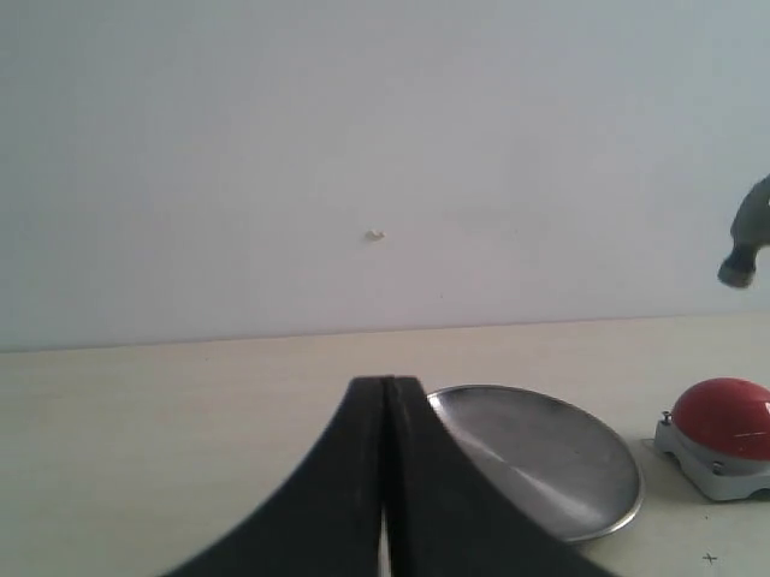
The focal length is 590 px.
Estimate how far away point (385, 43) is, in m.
0.601
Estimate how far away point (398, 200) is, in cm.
67.1
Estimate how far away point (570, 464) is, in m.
0.484
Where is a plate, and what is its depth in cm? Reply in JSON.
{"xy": [542, 457], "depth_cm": 49.4}
